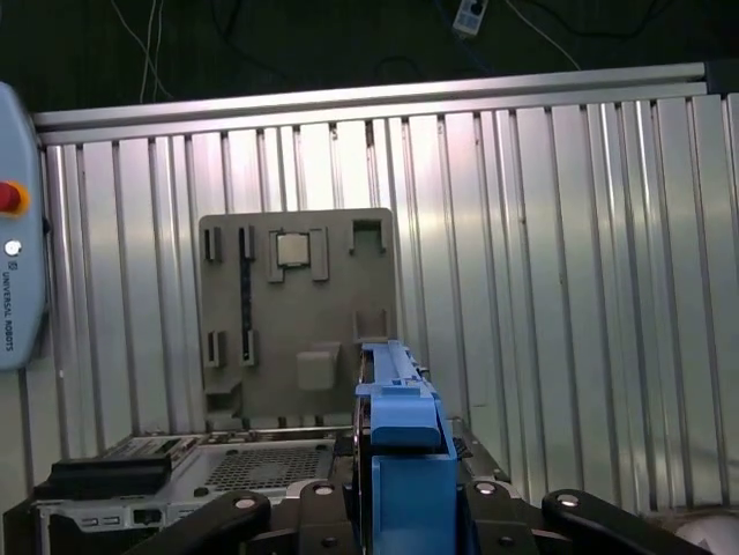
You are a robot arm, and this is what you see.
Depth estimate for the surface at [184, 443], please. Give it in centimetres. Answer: Roughly 44.9 cm.
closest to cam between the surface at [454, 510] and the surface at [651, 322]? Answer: The nearer one is the surface at [454, 510].
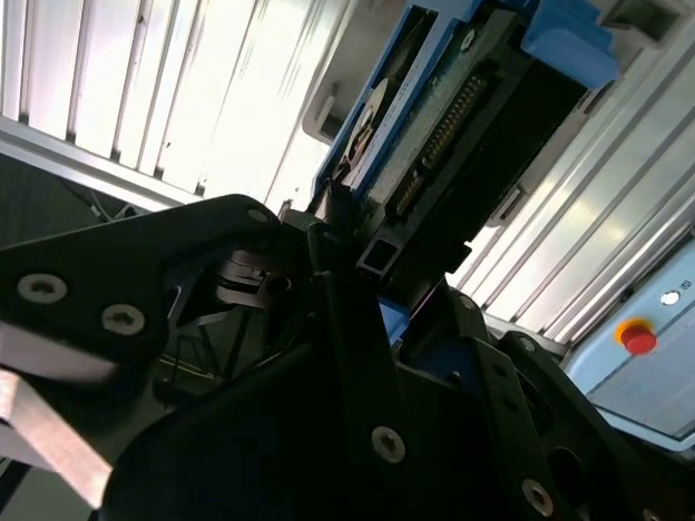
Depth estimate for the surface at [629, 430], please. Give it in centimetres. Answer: Roughly 54.1 cm.
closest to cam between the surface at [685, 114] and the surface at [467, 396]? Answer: The nearer one is the surface at [467, 396].
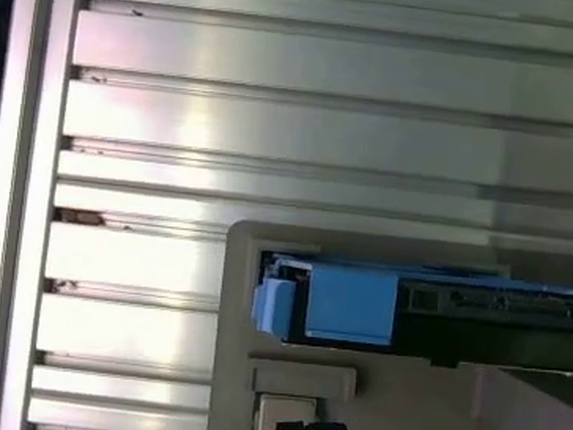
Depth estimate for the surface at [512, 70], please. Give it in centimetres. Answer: Roughly 35.5 cm.
